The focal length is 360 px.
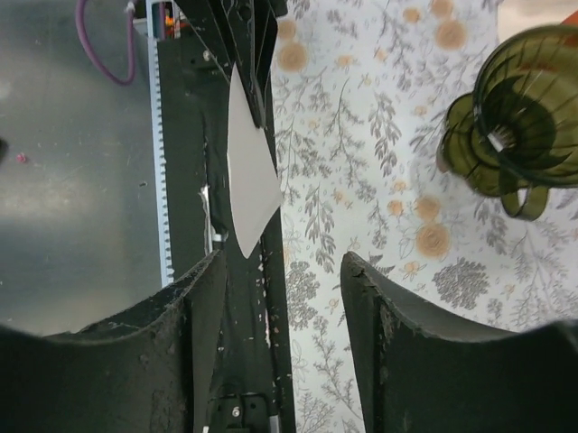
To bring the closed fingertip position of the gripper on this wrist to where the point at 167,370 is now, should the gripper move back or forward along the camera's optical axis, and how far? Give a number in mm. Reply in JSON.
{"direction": "back", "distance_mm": 74}

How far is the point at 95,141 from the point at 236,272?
0.258 m

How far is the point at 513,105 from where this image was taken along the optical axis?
0.279 metres

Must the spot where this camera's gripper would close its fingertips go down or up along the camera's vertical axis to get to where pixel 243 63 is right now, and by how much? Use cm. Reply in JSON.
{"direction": "up", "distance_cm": 11.7}

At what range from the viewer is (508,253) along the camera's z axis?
411mm

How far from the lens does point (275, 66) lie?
46.0 centimetres

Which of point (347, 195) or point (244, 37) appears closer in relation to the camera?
point (244, 37)

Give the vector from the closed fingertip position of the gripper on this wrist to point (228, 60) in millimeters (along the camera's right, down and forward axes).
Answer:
(-36, -118, 77)

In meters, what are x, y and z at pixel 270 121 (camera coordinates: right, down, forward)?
(-0.022, -0.123, 0.453)

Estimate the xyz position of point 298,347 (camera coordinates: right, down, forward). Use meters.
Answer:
(0.013, 0.155, 0.420)

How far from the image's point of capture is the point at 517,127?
287 millimetres

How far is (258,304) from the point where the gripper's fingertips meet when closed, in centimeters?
29.2

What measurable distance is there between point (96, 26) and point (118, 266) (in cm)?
33.2

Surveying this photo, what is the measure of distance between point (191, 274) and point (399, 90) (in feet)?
1.346

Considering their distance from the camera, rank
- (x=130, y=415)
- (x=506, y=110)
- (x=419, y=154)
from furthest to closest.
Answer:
1. (x=419, y=154)
2. (x=506, y=110)
3. (x=130, y=415)

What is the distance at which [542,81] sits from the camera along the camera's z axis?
0.256 metres

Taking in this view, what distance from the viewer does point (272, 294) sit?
431 mm

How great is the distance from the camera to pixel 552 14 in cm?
42.6

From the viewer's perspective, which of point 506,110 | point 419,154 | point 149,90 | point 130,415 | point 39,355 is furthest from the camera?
point 149,90

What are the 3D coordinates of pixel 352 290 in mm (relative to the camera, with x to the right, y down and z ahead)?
(22, 25, 122)

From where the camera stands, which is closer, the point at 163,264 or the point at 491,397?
the point at 491,397

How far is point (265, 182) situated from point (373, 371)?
0.592 feet

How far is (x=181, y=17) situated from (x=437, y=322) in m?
0.518

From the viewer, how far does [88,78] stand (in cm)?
47.6

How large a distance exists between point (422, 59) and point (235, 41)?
31.8 cm

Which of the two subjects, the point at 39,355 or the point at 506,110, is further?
the point at 506,110

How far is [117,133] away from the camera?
18.27 inches
